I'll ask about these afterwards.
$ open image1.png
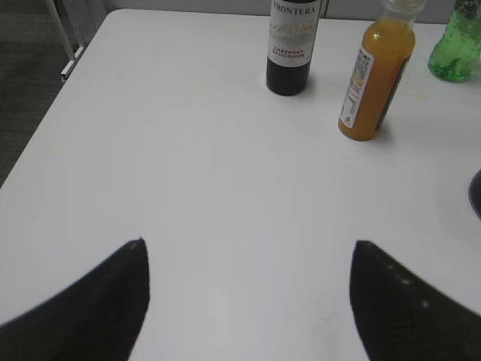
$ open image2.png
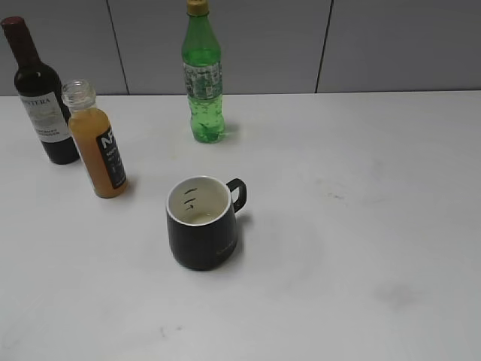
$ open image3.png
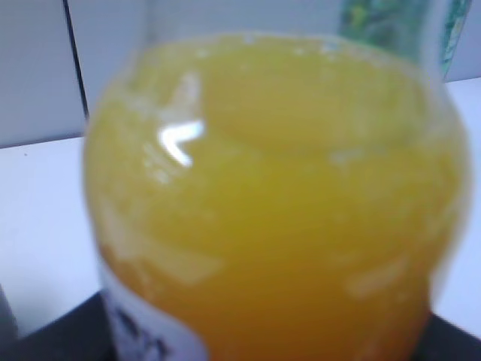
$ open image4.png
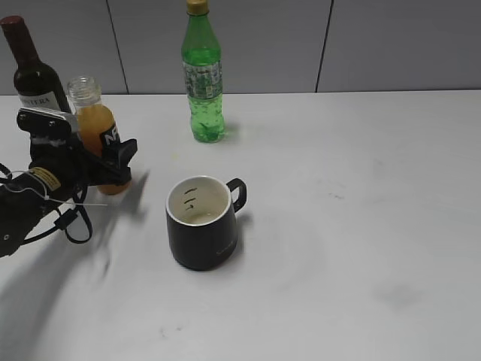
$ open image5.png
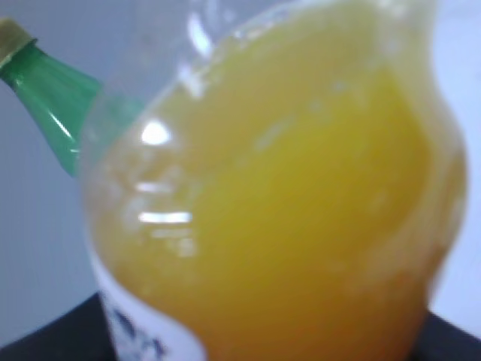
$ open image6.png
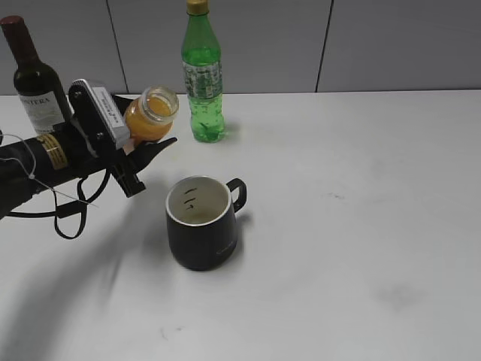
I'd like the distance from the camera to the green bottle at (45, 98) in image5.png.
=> 200 millimeters
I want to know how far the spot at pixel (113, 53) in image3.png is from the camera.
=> 298 millimeters
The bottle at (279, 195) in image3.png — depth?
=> 263 millimeters
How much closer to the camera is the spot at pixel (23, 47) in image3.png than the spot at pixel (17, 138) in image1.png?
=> 1212 millimeters
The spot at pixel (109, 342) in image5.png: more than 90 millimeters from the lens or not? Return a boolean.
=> false
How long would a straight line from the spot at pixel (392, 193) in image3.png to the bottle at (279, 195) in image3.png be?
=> 83 millimeters
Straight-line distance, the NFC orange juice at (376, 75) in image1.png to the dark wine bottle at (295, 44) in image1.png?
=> 120 millimeters
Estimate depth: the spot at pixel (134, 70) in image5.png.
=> 328 millimeters
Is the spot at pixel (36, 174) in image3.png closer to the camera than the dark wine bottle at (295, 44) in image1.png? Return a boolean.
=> true
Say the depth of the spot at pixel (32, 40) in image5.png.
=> 201 millimeters
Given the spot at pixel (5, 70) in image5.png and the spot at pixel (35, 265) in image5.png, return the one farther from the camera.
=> the spot at pixel (35, 265) in image5.png
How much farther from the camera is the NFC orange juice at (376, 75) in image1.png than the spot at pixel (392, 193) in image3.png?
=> 133 millimeters
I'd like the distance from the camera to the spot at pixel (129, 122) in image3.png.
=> 325 millimeters
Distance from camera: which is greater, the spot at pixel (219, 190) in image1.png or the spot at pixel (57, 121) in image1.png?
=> the spot at pixel (57, 121) in image1.png
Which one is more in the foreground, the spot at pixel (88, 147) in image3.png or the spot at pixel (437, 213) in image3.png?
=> the spot at pixel (437, 213) in image3.png
